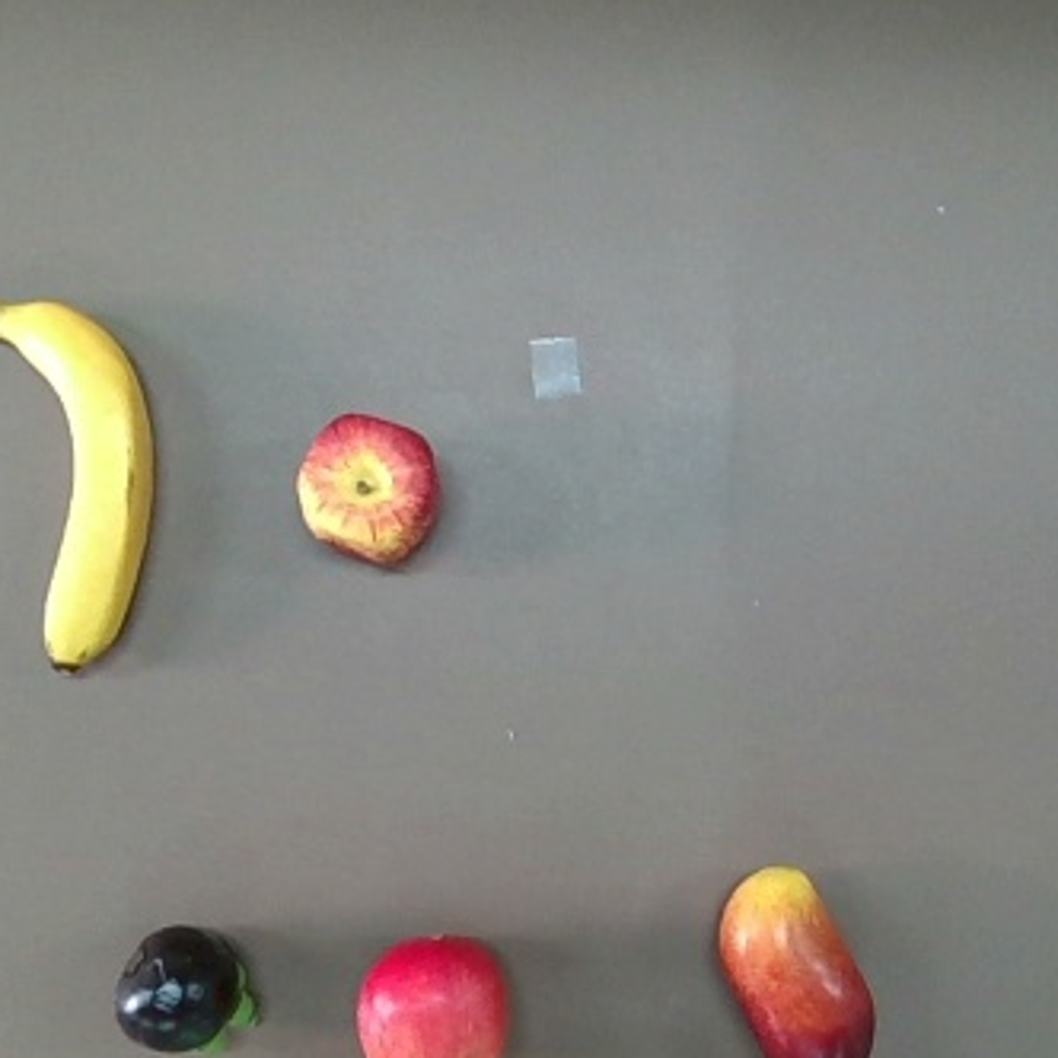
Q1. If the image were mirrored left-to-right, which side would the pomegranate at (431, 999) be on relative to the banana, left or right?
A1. left

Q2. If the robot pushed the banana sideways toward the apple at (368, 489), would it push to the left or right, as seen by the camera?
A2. right

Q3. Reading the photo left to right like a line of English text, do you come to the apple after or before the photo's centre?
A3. before

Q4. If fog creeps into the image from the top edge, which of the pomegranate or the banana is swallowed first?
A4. the banana

